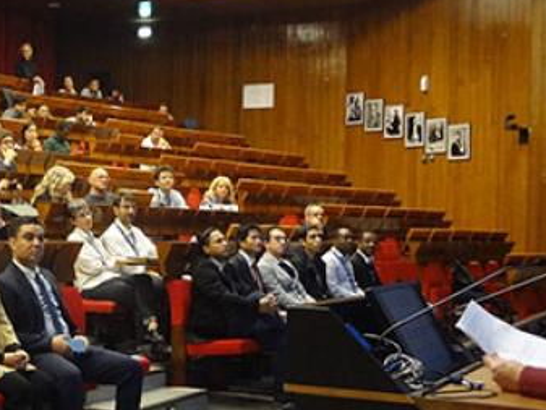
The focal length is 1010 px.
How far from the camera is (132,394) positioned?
4.07 m

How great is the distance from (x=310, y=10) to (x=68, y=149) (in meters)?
5.65

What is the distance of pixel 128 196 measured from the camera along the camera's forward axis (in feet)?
22.5

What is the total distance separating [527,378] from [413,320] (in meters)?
0.47

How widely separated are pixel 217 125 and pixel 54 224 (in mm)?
8776

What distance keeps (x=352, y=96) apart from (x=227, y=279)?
8.39 metres

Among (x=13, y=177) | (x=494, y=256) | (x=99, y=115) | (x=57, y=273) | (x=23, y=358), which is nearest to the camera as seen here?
(x=23, y=358)

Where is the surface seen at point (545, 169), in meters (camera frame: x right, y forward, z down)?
(2.94, 11.42, -0.39)

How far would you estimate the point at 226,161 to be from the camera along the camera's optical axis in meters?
11.6

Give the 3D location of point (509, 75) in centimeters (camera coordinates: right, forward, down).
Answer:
(267, 1190, -148)

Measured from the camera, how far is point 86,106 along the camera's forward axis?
12408mm

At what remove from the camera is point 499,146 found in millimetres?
11866

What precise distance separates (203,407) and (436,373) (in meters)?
2.80

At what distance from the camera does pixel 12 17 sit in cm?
1494

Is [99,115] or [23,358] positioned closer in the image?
[23,358]

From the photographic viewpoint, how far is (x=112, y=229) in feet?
19.9

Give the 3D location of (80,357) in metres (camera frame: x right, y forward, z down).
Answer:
(-0.78, 4.04, 0.62)

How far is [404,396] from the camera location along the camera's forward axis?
2324mm

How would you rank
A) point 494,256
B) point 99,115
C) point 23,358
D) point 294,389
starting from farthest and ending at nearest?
point 99,115 > point 494,256 > point 23,358 > point 294,389

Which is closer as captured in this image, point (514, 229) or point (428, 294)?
point (428, 294)

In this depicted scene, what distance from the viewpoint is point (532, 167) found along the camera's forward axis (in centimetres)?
1150

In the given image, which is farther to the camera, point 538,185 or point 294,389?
point 538,185

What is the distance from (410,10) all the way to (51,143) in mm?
5603
